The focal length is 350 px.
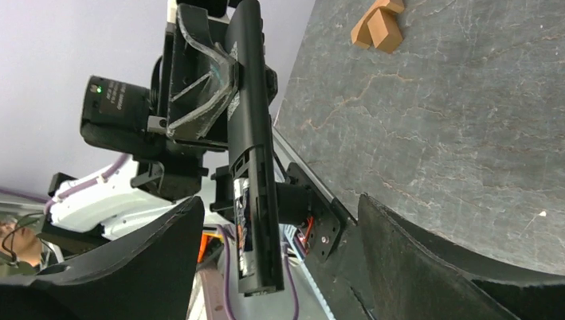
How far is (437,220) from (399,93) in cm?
15.8

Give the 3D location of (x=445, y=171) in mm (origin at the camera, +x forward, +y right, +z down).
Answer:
(330, 157, 11)

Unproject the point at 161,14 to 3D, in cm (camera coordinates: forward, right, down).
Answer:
(64.1, -22.6, -27.1)

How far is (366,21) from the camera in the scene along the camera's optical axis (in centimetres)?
45.6

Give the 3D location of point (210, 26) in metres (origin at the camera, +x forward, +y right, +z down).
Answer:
(0.259, -0.054, -0.100)

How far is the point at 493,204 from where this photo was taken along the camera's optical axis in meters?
0.28

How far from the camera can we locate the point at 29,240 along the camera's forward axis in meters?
0.79

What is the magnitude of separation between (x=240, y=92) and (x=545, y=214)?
0.24m

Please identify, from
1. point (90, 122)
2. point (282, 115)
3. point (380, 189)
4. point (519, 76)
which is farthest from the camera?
point (282, 115)

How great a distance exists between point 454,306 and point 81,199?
0.48 m

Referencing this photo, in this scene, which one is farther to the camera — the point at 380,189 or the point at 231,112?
the point at 380,189

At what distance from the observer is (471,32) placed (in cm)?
33.2

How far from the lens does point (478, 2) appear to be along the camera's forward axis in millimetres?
330

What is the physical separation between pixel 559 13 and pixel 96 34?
2.193 feet

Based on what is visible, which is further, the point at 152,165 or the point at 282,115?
the point at 282,115

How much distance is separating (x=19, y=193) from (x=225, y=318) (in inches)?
19.74

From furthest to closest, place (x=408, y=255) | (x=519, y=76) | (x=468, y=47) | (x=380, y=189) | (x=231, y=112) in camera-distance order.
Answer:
(x=380, y=189) → (x=468, y=47) → (x=519, y=76) → (x=231, y=112) → (x=408, y=255)

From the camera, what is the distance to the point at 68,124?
67.3 centimetres

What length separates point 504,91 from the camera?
0.953 feet

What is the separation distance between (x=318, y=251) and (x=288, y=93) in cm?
34.4

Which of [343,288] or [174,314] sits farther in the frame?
[343,288]

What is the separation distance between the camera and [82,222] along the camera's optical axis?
46.7cm

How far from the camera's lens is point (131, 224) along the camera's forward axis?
0.49 m
